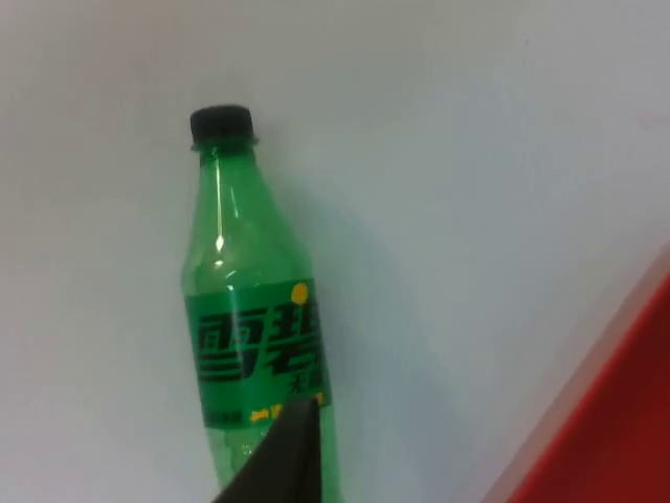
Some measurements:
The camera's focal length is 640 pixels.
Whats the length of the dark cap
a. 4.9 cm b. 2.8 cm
b. 2.8 cm
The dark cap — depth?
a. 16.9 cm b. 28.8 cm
b. 28.8 cm
